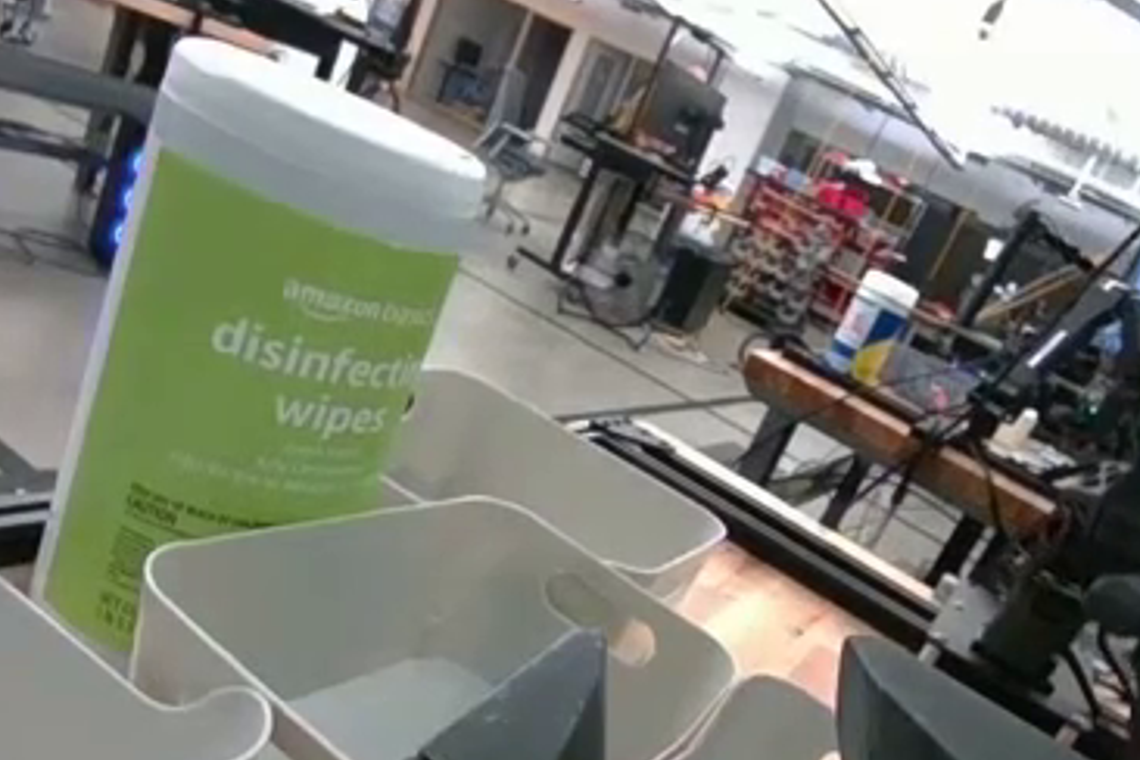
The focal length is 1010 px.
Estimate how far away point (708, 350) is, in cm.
517.4
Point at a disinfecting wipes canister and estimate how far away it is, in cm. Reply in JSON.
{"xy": [303, 197], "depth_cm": 29.6}
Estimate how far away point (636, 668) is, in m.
0.423
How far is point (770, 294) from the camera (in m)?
5.024
